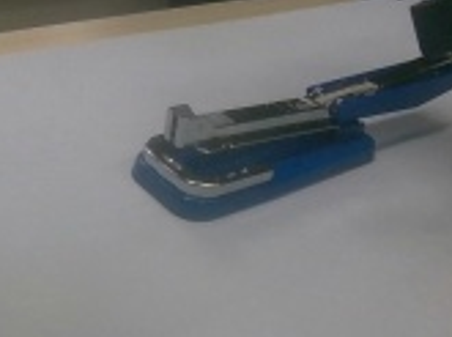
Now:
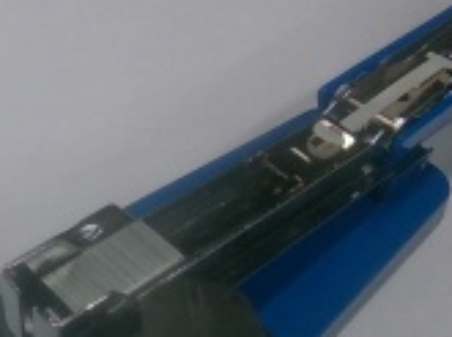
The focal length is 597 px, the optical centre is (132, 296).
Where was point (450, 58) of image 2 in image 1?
[376, 84]
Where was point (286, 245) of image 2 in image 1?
[280, 136]
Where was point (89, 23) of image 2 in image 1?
[202, 73]
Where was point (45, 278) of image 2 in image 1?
[183, 117]
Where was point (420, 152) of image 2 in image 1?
[356, 122]
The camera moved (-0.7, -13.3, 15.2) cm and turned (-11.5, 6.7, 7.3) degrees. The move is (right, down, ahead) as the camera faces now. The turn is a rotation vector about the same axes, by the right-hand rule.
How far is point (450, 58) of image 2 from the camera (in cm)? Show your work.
Match in image 1: (376, 84)
Lens distortion: small
Corrected for the turn = (376, 84) rotated by (11.5, -6.7, -7.3) degrees = (280, -79)
Shift in x = 280 − 450 = -170 px
Pixels from centre = 280 − 132 = 148 px
Depth = (focal length × move right − pixels from centre × move ahead) / shift = (597 × (-0.7) − 148 × 15.2) / (-170) = (-417.9 − 2249.6) / (-170) = -2667.5 / (-170) = 15.7 cm
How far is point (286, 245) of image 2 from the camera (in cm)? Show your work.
Match in image 1: (280, 136)
Lens distortion: small
Corrected for the turn = (280, 136) rotated by (11.5, -6.7, -7.3) degrees = (186, -11)
Shift in y = -11 − 245 = -256 px
Pixels from centre = -11 − 296 = -307 px
Depth = (focal length × move down − pixels from centre × move ahead) / shift = (597 × (-13.3) − (-307) × 15.2) / (-256) = (-7940.1 − (-4666.4)) / (-256) = -3273.7 / (-256) = 12.8 cm
